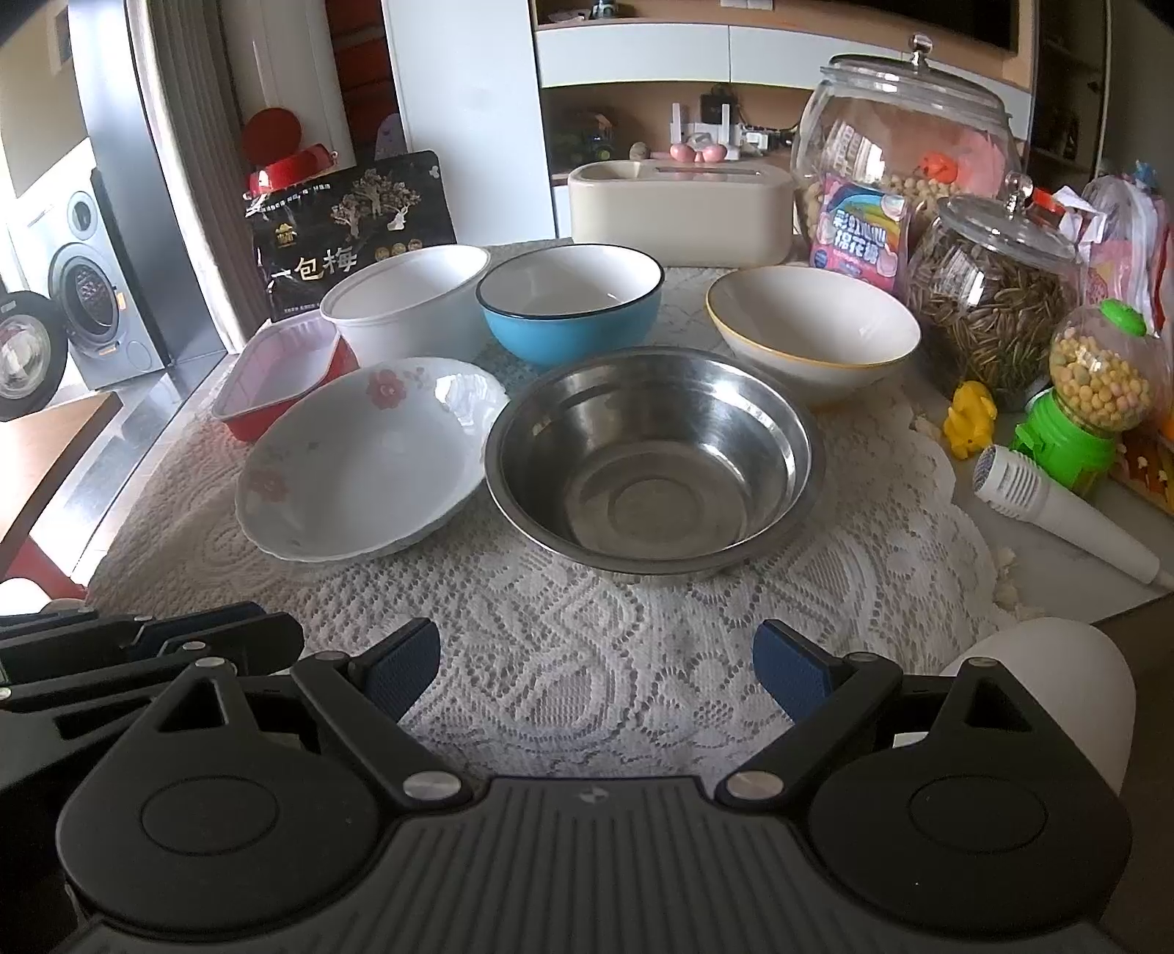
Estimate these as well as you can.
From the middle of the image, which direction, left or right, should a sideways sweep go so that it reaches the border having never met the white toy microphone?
Left
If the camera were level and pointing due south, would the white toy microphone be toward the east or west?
West
